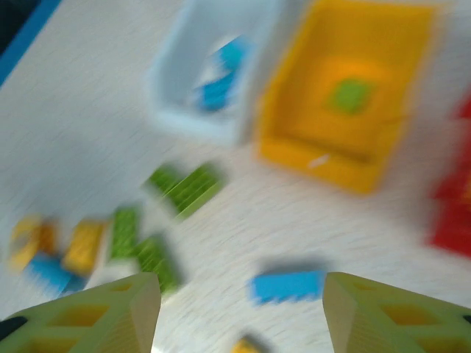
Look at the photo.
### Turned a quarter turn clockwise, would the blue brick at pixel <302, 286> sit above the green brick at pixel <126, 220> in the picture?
no

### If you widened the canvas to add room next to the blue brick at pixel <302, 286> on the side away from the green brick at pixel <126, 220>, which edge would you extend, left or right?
right

